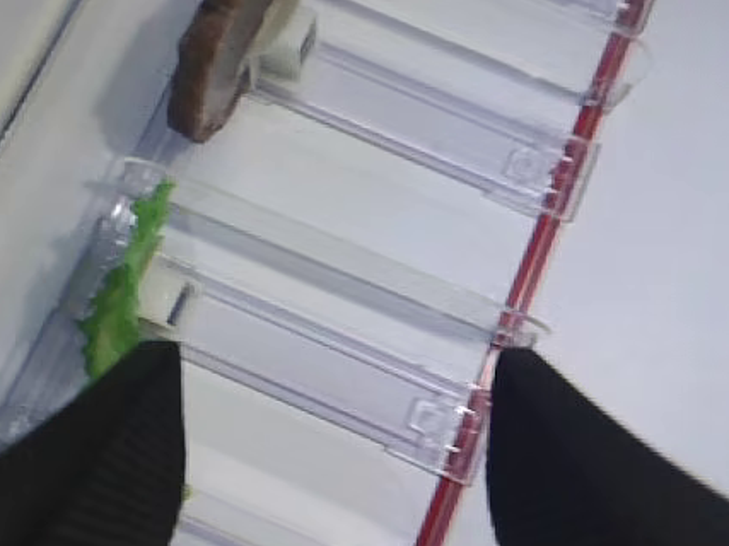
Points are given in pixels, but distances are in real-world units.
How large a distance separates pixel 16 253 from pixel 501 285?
0.674 ft

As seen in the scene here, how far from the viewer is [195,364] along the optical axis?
0.35 meters

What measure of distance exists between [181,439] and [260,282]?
0.772ft

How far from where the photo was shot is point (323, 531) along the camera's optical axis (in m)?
0.34

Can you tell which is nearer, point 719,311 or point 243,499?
point 243,499

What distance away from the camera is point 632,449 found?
9.1 centimetres

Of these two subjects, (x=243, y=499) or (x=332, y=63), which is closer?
(x=243, y=499)

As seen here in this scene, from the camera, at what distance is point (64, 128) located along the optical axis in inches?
14.00

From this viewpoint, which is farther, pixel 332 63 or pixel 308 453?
pixel 332 63

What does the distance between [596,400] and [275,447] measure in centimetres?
13.6

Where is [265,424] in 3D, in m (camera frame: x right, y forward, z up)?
(-0.041, 0.345, -0.061)

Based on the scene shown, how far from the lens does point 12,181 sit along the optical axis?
350 mm

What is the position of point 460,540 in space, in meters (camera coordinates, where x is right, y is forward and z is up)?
(0.038, 0.346, -0.107)

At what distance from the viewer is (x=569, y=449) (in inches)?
3.54

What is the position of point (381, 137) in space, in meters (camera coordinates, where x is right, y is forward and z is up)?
(0.008, 0.368, 0.061)

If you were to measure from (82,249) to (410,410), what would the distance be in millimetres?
153

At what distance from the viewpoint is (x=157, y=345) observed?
11.6 centimetres

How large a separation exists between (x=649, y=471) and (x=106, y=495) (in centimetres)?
5.5

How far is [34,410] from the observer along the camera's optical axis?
337 millimetres

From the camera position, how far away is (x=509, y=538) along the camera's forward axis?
113mm

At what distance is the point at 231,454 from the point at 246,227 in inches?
3.69
